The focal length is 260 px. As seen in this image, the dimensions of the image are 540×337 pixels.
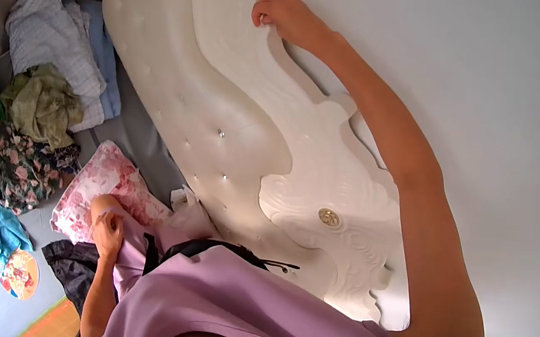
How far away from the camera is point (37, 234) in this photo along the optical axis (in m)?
0.59

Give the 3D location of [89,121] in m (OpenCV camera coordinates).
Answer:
(-0.570, -0.149, 0.659)

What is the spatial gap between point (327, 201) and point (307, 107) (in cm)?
21.5

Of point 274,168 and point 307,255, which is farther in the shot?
point 307,255

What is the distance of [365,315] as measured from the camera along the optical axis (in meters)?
0.70

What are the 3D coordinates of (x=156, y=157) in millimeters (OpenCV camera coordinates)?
(-398, -39, 843)

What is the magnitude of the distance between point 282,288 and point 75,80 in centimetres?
76.3

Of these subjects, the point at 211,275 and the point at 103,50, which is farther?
the point at 103,50

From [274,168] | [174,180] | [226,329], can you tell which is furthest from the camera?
[174,180]

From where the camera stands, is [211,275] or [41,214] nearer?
[211,275]

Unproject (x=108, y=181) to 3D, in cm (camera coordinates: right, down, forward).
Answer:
(-49.1, 4.4, 67.0)

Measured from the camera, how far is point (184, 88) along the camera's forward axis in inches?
22.61

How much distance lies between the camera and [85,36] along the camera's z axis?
1.877 ft

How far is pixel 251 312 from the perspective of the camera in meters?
0.25

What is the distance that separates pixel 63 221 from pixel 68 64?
49.3 cm

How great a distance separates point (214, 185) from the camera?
758 mm

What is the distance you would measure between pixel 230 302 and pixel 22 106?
2.571ft

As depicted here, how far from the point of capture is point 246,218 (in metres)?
0.77

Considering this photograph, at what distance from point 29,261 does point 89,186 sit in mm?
426

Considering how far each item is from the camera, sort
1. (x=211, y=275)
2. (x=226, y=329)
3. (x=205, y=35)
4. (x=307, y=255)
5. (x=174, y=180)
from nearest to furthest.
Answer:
(x=226, y=329), (x=211, y=275), (x=205, y=35), (x=307, y=255), (x=174, y=180)

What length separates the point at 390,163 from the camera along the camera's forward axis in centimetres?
30.8

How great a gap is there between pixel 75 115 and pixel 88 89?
11.7cm

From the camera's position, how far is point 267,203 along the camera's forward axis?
0.70 metres
